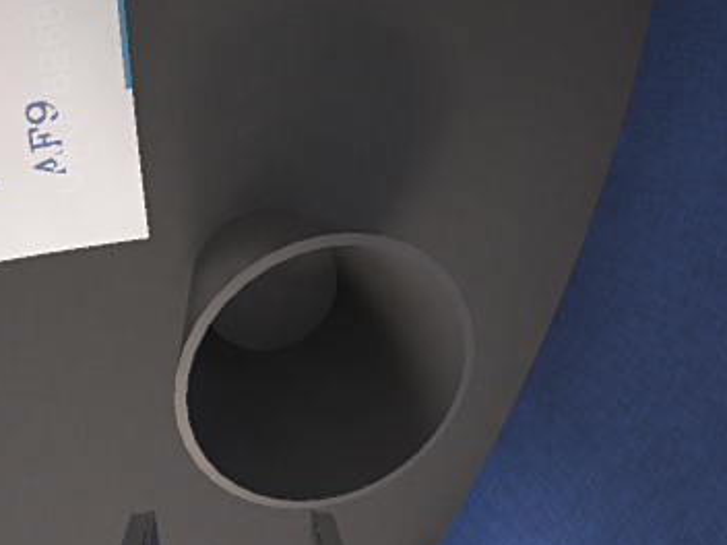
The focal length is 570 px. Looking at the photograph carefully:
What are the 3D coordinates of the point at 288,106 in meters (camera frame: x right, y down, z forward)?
(-0.026, -0.062, 0.206)

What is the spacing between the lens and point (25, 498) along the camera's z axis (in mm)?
215

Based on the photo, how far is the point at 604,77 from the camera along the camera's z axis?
256 mm

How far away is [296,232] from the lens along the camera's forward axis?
15.0cm

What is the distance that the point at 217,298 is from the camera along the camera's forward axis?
133 mm

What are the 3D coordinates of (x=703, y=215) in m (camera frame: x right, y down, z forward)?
(0.236, -0.047, 0.350)

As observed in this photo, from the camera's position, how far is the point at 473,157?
0.799ft

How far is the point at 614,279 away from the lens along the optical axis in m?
0.414

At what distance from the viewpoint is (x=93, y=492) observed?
228 millimetres

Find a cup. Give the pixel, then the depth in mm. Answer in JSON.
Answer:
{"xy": [317, 358], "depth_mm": 225}

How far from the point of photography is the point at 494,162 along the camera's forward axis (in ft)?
0.814
